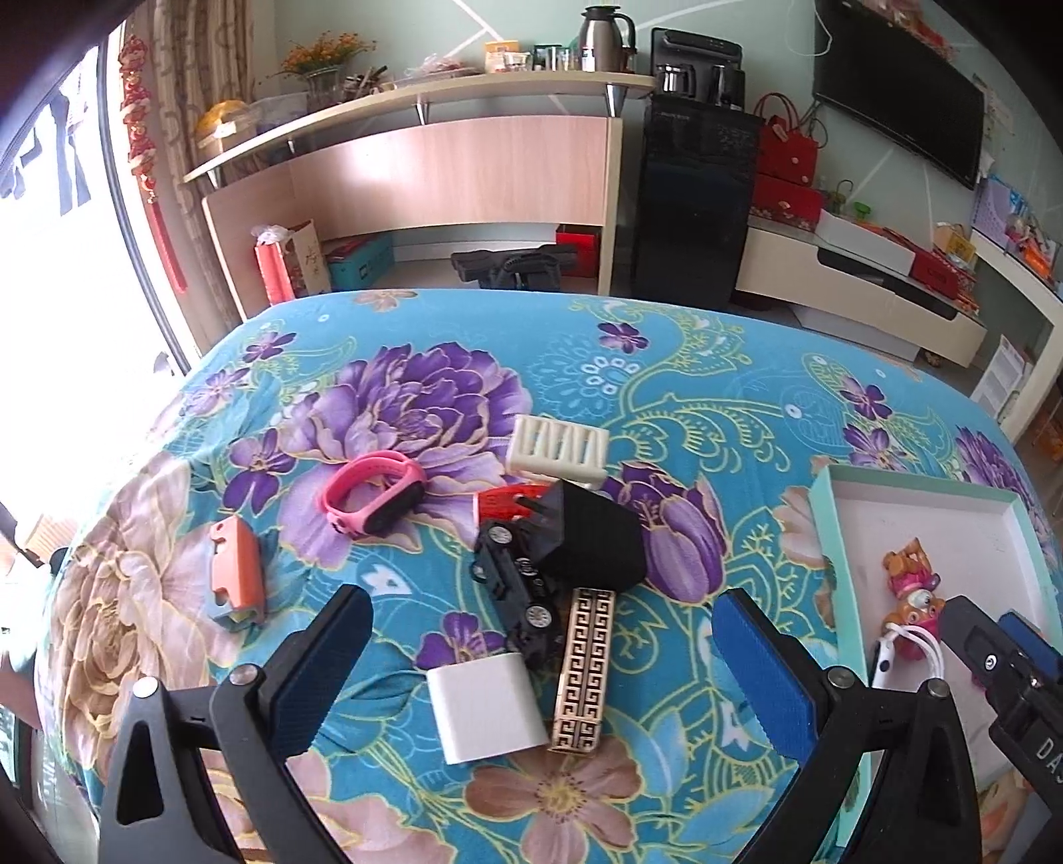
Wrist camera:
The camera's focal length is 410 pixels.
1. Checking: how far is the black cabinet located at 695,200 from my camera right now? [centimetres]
Maybe 92.1 cm.
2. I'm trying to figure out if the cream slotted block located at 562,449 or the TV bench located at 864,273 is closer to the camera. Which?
The cream slotted block is closer.
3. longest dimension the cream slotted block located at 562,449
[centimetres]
About 4.9 cm, I think.
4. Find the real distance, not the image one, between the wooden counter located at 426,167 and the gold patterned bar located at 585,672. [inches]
Roughly 58.8 in in a straight line.
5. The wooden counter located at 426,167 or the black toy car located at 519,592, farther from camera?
The wooden counter is the farther one.
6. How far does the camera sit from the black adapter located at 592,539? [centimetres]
Around 17.6 cm.
